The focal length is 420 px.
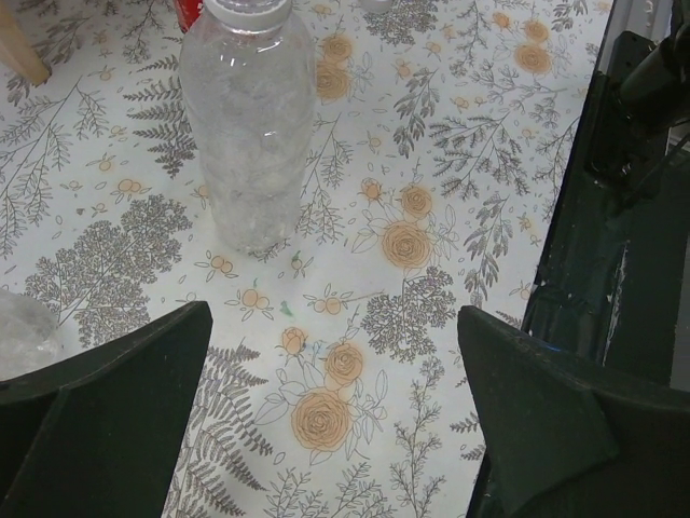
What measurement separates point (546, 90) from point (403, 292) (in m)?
0.27

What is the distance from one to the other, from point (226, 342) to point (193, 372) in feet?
0.55

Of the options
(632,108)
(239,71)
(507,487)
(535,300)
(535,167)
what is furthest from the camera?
(632,108)

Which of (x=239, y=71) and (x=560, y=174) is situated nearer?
(x=239, y=71)

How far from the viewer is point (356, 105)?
380 mm

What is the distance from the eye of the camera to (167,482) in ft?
0.38

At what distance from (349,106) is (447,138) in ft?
0.30

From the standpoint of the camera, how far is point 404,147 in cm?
37.1

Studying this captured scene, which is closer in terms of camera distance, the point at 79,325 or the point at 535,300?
the point at 79,325

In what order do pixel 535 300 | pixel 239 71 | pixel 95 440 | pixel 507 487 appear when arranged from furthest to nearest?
1. pixel 535 300
2. pixel 239 71
3. pixel 507 487
4. pixel 95 440

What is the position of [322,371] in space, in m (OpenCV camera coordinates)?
(-0.010, 0.076, 0.297)

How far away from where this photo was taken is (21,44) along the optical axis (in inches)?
12.32

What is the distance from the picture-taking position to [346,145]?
364 mm

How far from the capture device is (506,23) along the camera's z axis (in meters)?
0.44

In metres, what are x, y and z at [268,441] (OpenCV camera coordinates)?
(-0.044, 0.118, 0.277)

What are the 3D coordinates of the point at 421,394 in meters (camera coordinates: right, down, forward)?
(0.060, 0.094, 0.301)

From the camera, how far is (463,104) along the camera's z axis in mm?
397

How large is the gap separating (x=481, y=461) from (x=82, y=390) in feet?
0.93

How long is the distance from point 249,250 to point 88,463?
24.1 cm

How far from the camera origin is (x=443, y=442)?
0.957 ft

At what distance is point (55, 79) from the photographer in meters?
0.35

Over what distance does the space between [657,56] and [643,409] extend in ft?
1.47
